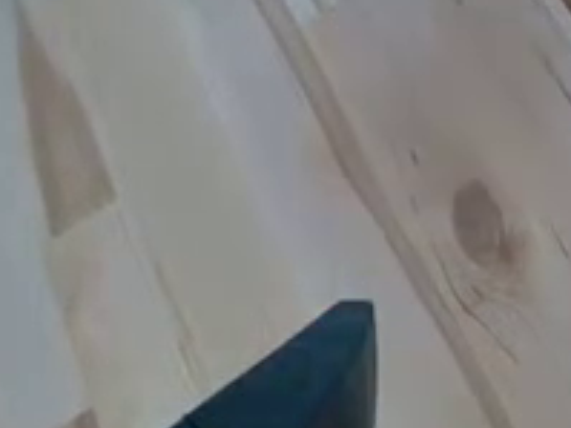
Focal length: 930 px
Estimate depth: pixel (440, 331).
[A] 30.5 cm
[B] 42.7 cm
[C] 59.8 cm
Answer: [A]
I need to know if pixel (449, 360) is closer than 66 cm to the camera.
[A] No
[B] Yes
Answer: [B]
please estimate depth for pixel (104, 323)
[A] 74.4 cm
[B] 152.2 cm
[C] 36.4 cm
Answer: [C]
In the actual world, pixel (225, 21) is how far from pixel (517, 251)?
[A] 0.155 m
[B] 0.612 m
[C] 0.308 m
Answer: [A]
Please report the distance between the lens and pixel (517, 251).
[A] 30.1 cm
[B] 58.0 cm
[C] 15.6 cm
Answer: [A]
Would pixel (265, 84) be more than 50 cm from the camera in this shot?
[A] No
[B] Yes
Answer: [A]
